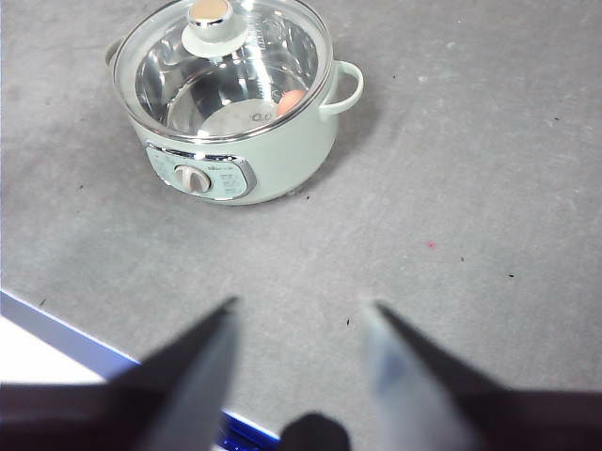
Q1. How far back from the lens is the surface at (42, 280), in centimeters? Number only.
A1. 49.4

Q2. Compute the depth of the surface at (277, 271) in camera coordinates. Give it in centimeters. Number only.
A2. 48.2

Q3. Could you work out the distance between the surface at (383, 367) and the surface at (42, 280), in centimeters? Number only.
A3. 50.4

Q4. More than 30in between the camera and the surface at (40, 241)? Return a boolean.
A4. false

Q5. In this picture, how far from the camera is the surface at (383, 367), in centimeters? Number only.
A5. 11.2

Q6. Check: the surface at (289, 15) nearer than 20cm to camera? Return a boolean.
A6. false

